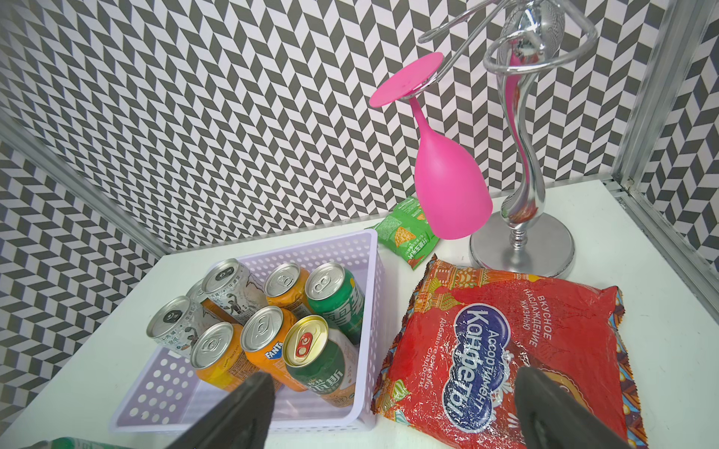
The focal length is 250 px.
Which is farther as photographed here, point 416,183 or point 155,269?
point 155,269

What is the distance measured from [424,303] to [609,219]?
0.33 metres

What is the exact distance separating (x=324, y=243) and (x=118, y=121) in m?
0.48

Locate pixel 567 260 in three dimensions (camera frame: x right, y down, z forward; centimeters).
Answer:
(25.7, 3.2, 34.5)

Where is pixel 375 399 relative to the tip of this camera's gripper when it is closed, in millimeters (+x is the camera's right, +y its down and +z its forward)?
(-6, 132, 204)

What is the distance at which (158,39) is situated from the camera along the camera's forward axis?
39.9cm

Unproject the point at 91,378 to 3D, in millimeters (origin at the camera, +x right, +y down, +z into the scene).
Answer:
(-551, 253, 478)

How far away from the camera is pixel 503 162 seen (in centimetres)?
46.5

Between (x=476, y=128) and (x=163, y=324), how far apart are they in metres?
0.53

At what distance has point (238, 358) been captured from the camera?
0.983 ft

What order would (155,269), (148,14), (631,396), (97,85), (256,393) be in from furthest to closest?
1. (155,269)
2. (97,85)
3. (148,14)
4. (631,396)
5. (256,393)

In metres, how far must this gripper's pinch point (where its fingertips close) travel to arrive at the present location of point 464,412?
0.21

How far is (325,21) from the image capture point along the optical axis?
35.9cm

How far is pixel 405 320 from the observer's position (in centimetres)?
34.6

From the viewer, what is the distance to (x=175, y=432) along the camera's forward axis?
11.29 inches

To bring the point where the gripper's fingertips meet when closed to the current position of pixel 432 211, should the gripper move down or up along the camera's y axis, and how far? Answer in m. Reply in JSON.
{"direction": "up", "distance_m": 0.077}

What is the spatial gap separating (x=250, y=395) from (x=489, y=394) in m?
0.25

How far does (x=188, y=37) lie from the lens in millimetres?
392

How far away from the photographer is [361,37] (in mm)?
367

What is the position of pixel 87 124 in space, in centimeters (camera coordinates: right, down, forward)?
(-59.4, -21.1, 51.1)

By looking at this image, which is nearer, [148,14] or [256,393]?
[256,393]

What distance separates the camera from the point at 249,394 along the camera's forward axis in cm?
7.8

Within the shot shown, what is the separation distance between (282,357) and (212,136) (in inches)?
17.18

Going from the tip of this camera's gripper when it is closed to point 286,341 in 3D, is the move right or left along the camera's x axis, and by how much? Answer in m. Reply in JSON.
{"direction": "left", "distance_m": 0.103}

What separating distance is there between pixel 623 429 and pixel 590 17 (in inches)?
17.52

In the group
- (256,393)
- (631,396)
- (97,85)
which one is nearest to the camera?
(256,393)

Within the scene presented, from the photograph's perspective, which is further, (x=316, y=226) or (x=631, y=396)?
(x=316, y=226)
